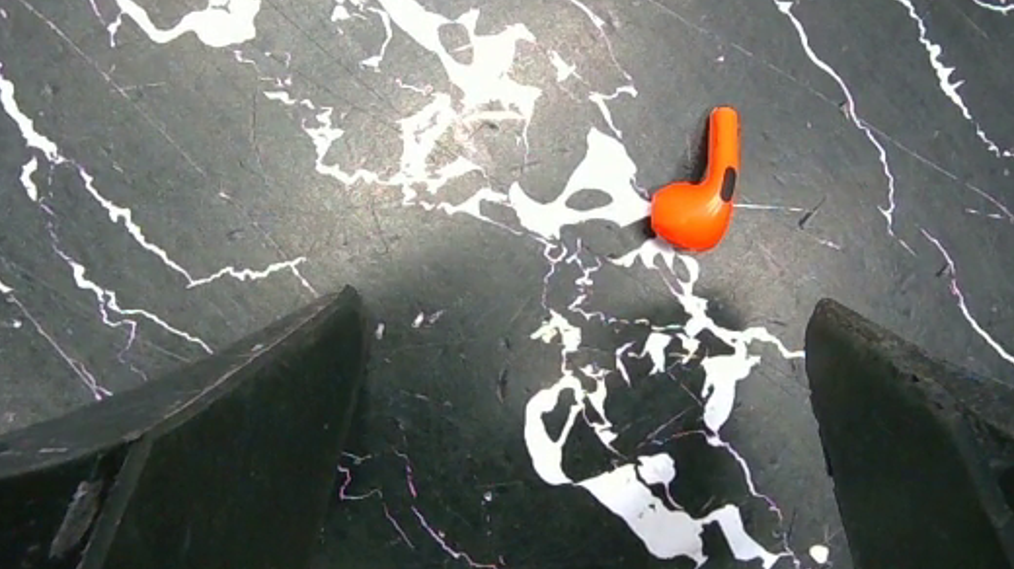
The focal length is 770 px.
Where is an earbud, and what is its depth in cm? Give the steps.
Location: (693, 215)
Edge pixels: (669, 243), (740, 140)
Size in pixels = √((740 - 669)² + (243 - 140)²) = 125 px
Actual size ≈ 2.7 cm
Distance = focal length · actual size / size in pixels = 770 · 2.7 / 125 = 16.6 cm
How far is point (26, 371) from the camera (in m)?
0.14
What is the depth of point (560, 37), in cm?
16.5
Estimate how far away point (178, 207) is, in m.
0.15
